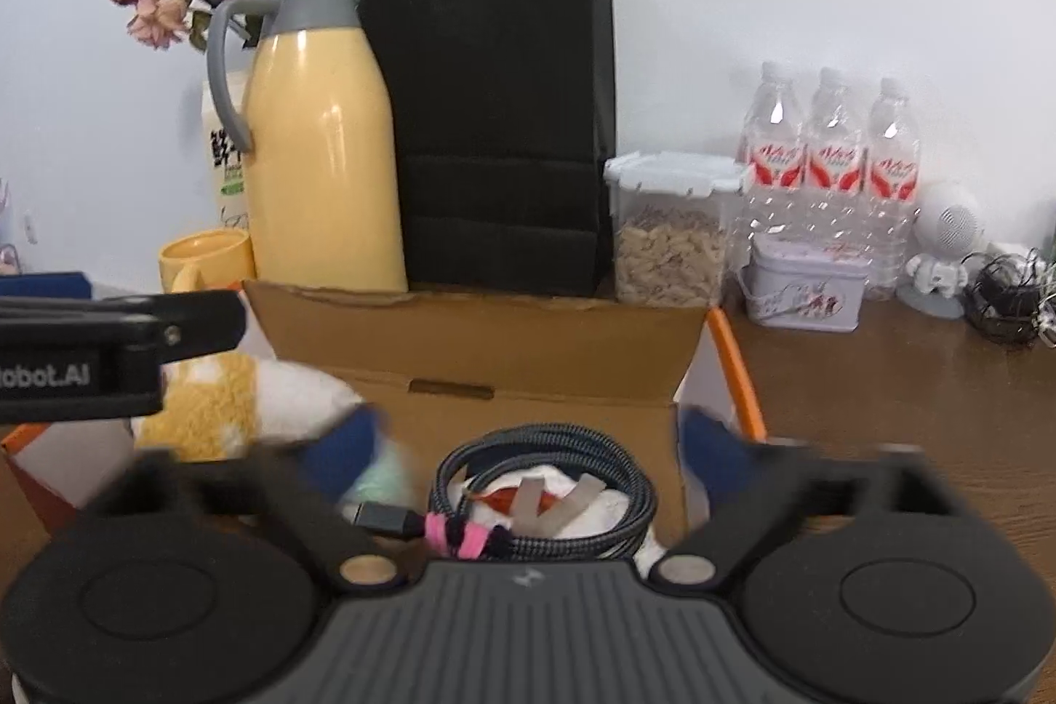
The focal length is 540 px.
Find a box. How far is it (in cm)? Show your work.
Pixel: (676, 206)
Edges: (614, 228), (730, 230)
Size in pixels = √((730 - 614)² + (230 - 228)²) = 116 px
True size ≈ 9.9 cm
Depth = focal length · true size / size in pixels = 540 · 9.9 / 116 = 46.1 cm
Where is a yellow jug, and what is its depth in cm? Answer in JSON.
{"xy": [313, 131], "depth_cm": 38.3}
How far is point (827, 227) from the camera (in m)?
0.467
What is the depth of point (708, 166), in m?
0.451
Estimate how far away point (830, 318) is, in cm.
41.7
